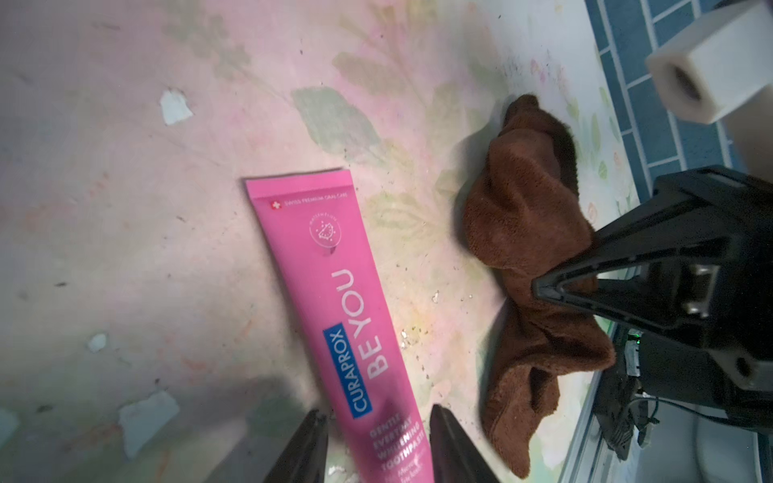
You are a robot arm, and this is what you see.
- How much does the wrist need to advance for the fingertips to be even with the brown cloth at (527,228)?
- 0.076 m
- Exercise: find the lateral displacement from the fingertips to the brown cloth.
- right by 0.081 m
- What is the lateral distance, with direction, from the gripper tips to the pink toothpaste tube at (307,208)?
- left by 0.028 m
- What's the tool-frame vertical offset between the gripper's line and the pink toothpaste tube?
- up by 0.055 m
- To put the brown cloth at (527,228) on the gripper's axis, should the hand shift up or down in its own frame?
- up
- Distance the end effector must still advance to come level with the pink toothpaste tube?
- 0.038 m
